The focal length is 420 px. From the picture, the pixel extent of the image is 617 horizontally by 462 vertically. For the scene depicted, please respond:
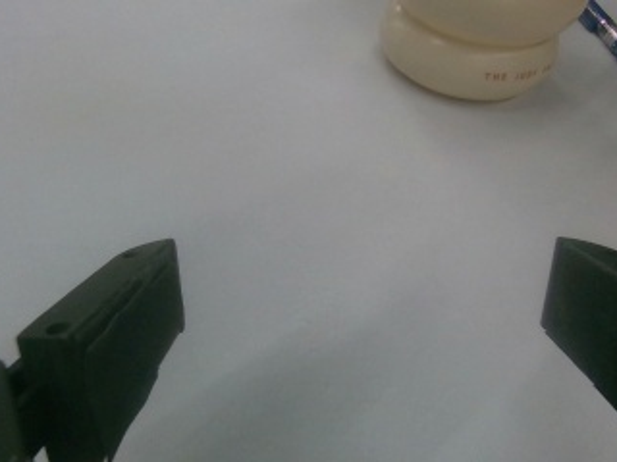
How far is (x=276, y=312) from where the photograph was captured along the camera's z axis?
0.15 meters

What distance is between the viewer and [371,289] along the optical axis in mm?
157

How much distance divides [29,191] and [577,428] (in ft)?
0.72

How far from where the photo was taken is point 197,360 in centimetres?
13.7

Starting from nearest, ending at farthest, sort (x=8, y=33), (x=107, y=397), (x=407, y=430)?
(x=107, y=397)
(x=407, y=430)
(x=8, y=33)

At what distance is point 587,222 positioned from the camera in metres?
0.18

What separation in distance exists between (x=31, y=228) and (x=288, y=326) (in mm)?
107

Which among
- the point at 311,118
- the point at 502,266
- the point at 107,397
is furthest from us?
the point at 311,118

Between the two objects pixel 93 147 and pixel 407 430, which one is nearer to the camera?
pixel 407 430

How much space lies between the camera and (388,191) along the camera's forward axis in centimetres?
18.8

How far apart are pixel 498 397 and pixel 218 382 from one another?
0.298 feet

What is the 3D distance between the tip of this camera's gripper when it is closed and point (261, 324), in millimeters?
51

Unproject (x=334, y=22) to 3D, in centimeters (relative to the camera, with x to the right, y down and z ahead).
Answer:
(1.8, -14.2, 28.3)

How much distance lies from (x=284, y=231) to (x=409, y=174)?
0.07m

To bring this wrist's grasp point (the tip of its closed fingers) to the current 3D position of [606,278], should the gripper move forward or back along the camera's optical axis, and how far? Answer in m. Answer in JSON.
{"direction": "back", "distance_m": 0.040}

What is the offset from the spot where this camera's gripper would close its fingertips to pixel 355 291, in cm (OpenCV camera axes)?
(0.4, 1.5, 4.2)

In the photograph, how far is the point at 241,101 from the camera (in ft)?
0.73

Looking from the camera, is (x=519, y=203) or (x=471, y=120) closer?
(x=519, y=203)

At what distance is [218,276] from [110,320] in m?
0.09

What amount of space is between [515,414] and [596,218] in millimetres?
107

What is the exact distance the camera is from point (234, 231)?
0.17 metres

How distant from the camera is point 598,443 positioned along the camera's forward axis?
5.00 inches

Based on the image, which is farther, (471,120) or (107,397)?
(471,120)

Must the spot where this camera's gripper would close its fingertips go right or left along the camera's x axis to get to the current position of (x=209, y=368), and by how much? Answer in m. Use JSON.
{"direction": "left", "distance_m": 0.045}

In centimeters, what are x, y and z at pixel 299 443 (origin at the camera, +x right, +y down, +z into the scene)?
(-0.3, 6.3, 12.3)

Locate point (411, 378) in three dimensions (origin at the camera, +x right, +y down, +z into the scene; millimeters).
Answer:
(34, 49, 137)

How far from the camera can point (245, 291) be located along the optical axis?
153mm
